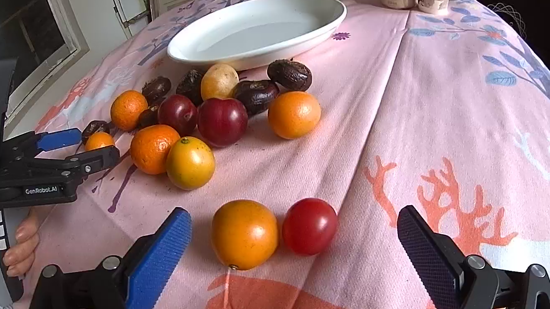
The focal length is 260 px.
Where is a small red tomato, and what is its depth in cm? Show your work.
Location: (311, 221)
Edges: (285, 218), (334, 235)
Apparent size = √((334 - 285)² + (235 - 218)²) = 52 px
True size ≈ 2.6 cm
Distance from the camera = focal length × true size / apparent size = 260 × 2.6 / 52 = 13.0 cm
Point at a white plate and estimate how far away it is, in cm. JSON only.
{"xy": [249, 34], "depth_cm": 36.9}
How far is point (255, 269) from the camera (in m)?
0.127
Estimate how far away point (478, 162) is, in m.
0.145
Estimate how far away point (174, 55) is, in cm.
29.0
